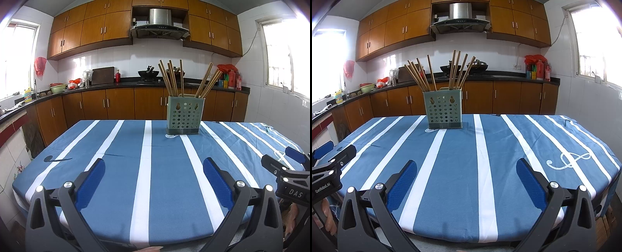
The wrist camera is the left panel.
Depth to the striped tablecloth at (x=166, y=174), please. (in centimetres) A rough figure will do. 25 centimetres.
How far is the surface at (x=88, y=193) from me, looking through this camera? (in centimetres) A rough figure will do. 7 centimetres.
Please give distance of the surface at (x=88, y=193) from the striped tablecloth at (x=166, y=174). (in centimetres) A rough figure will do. 21 centimetres.
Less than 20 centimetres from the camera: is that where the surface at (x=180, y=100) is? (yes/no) No.
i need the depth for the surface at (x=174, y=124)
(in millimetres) 427 millimetres.
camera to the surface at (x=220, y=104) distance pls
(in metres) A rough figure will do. 1.60 metres.
